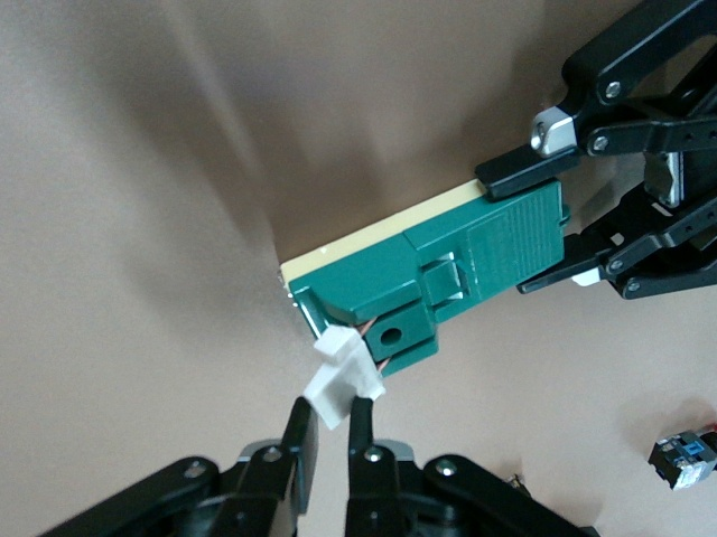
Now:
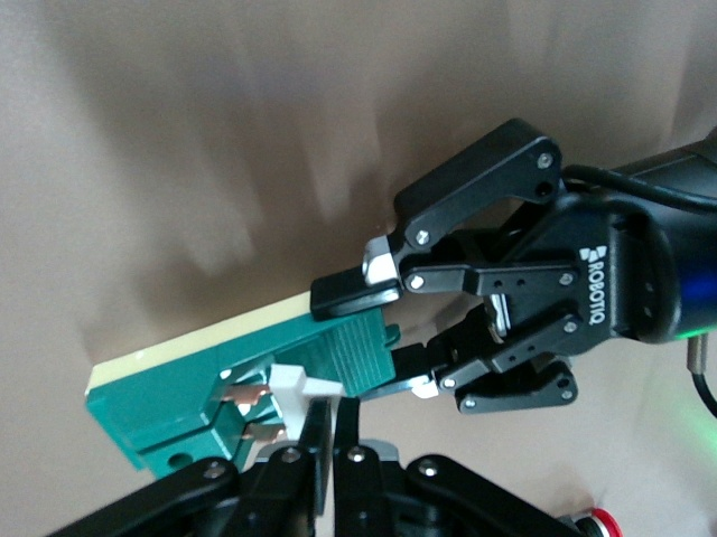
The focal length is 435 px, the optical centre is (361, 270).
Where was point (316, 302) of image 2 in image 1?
[491, 181]
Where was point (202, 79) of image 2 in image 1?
out of view
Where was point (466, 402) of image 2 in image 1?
[629, 286]
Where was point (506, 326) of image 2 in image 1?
[680, 195]
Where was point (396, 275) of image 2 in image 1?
[574, 142]
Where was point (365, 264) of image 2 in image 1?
[536, 138]
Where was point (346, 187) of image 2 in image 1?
[513, 65]
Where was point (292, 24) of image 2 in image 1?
out of view
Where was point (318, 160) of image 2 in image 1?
[490, 36]
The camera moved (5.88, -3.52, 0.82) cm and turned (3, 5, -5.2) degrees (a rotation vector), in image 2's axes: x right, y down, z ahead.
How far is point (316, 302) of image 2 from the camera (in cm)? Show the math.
Same point in image 1: (491, 181)
Lens distortion: small
Without the rotation = (491, 181) rotated by (-3, -5, 5.2) degrees = (456, 216)
Parallax in x = 456 − 316 = 140 px
Pixels from centre = 456 − 361 = 95 px
Depth = (focal length × move right − pixels from centre × move ahead) ÷ parallax = (435 × 5.88 − 95 × 0.82) ÷ 140 = (2557.8 − 77.9) ÷ 140 = 2479.9 ÷ 140 = 17.7 cm
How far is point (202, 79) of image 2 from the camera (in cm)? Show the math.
Same point in image 1: out of view, so can't triangulate
Depth ≈ 14.1 cm
